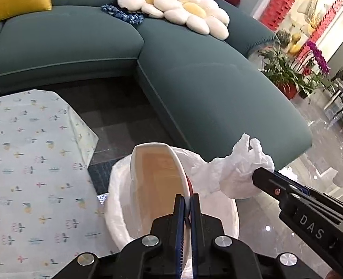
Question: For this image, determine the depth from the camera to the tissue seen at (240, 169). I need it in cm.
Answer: 19.8

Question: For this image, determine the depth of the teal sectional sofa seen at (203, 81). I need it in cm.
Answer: 77.8

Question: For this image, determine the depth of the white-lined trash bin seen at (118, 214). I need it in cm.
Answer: 28.1

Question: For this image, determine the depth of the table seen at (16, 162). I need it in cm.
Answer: 30.7

